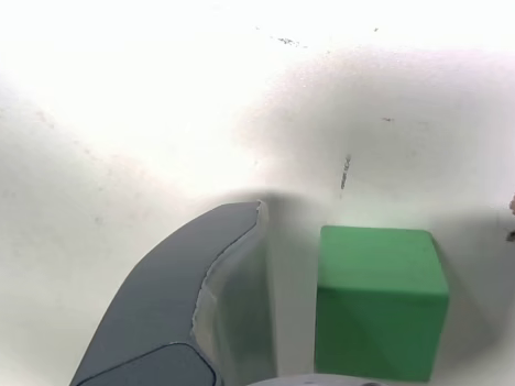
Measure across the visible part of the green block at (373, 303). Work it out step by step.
True size ≈ 3.9 cm
Edges: (317, 300), (447, 307)
Size in pixels = √((447 - 317)² + (307 - 300)²) = 130 px
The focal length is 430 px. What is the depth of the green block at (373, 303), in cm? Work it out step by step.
Depth = focal length · true size / size in pixels = 430 · 3.9 / 130 = 12.9 cm
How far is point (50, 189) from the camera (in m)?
0.176
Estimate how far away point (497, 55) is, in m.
0.127
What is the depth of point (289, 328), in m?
0.195
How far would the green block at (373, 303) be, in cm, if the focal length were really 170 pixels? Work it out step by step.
Depth = focal length · true size / size in pixels = 170 · 3.9 / 130 = 5.1 cm
